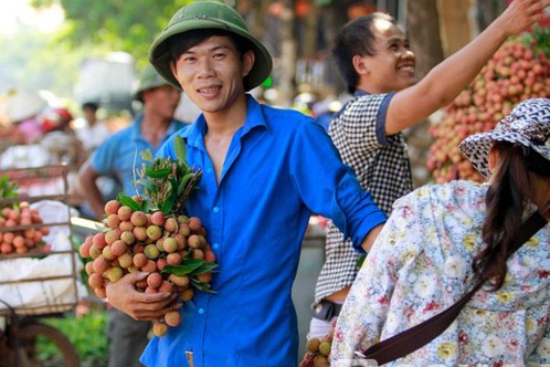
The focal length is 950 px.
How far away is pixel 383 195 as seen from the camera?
3809mm

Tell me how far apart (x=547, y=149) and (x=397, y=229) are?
0.46 m

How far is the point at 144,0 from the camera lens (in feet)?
79.6

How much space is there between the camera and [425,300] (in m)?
2.50

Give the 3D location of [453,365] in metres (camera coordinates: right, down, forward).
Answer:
(0.46, 0.47, 2.45)

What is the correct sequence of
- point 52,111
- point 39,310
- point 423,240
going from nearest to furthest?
1. point 423,240
2. point 39,310
3. point 52,111

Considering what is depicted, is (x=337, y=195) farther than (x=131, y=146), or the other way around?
(x=131, y=146)

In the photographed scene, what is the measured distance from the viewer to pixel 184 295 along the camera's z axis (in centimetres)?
316

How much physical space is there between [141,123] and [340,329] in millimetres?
3865

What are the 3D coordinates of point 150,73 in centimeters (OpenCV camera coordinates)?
(-81, -71, 621)

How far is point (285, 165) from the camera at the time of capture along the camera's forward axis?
3205 mm

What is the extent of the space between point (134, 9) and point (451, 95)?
22.2 m

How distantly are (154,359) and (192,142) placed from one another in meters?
0.77

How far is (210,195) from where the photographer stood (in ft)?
10.6

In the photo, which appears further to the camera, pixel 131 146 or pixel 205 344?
pixel 131 146

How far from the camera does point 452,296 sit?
2.49 m

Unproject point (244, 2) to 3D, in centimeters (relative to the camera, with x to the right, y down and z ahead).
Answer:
(-75, -444, 2348)

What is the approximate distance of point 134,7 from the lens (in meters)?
24.6

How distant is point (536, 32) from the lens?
201 inches

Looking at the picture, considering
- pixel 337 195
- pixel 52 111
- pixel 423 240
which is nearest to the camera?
pixel 423 240

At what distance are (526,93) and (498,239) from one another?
2.61 meters

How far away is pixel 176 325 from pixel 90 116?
43.3ft

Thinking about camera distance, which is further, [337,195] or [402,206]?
[337,195]
